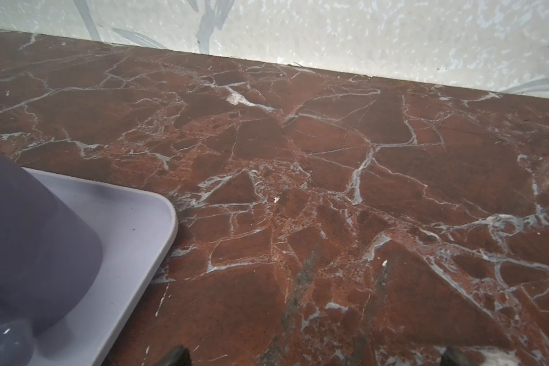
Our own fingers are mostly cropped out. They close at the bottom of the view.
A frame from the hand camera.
Is the mug at (31,246) left or right of the gripper, and by how much in metres? Leave out the unit. Count right as positive.
-0.151
How far in front of the end effector tip, along its axis, is the mug at (31,246) in metres? Leave out the unit.
0.055
